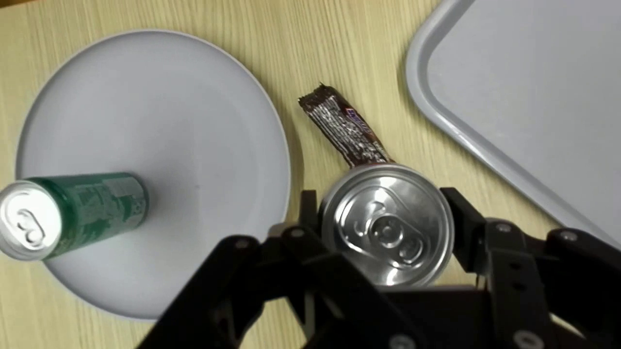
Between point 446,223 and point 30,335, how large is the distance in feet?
1.304

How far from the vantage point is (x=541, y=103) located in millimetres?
309

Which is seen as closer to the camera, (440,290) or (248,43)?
(440,290)

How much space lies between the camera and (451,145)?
31.4 cm

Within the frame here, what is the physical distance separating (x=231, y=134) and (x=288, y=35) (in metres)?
0.105

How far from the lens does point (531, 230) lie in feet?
1.008

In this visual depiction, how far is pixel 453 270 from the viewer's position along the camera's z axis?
12.34 inches

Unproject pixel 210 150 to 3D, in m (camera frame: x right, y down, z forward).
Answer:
(-0.095, -0.022, 0.330)

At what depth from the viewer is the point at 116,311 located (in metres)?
0.324

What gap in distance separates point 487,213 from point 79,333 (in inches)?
15.31

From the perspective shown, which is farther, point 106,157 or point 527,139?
point 106,157

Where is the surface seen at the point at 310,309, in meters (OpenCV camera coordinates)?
(-0.001, 0.040, 0.106)

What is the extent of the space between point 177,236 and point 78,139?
13.6 centimetres

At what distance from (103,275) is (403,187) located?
12.19 inches

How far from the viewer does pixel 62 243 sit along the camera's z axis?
23.9 centimetres

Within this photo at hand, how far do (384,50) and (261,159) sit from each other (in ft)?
0.484

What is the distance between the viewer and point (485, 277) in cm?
10.6

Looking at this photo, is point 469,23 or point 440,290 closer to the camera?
point 440,290

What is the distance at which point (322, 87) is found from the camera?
0.303 meters

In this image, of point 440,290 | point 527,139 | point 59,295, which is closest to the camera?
point 440,290

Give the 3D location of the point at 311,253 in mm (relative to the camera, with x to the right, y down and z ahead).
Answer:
(0, 24, 110)

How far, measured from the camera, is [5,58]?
354 millimetres

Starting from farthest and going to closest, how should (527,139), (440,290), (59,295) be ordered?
(59,295) → (527,139) → (440,290)
